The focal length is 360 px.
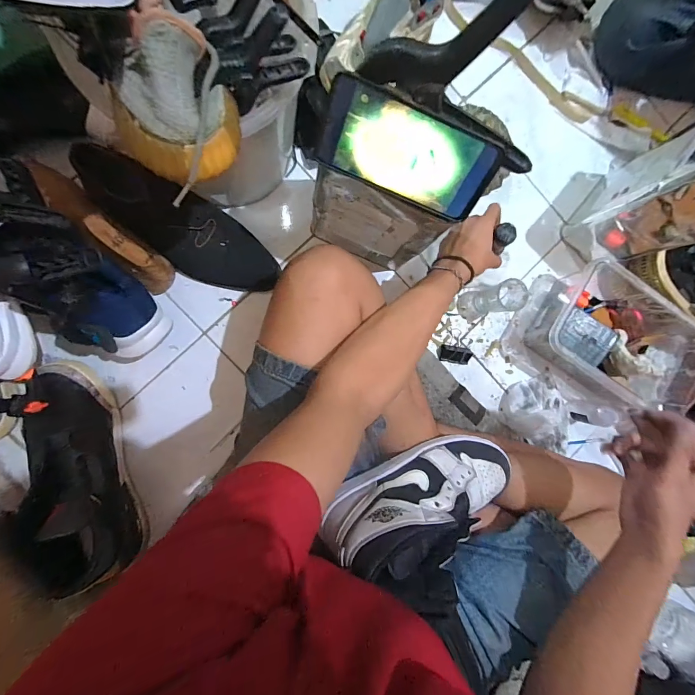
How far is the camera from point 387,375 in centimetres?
36.1

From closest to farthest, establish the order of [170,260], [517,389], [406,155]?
[406,155] < [170,260] < [517,389]

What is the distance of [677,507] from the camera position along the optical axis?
0.368 meters

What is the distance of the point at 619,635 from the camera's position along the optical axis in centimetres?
38.7

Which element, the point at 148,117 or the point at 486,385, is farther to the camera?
the point at 486,385

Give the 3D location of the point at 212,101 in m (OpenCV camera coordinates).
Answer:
(-0.114, -0.208, 0.303)

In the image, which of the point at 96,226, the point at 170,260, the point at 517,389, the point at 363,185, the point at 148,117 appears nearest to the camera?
the point at 148,117

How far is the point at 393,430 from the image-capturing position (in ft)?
1.565

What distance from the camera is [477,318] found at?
63.2 cm

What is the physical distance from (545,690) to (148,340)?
2.073ft

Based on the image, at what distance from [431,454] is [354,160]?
34.8 cm

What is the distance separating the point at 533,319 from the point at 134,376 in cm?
67.2

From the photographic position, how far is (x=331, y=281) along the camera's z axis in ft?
1.284

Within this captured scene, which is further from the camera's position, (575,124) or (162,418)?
(575,124)

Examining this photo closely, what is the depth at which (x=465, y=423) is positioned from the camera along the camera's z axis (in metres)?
0.591

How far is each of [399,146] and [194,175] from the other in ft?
0.608

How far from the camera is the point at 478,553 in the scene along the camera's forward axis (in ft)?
1.590

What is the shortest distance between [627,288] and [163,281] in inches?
31.06

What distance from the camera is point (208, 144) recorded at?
0.982ft

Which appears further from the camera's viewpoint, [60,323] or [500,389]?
[500,389]

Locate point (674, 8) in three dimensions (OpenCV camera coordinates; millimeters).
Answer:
(521, -540, 572)

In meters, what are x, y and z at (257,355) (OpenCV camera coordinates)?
(-0.105, 0.010, 0.420)

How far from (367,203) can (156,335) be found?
0.322 m
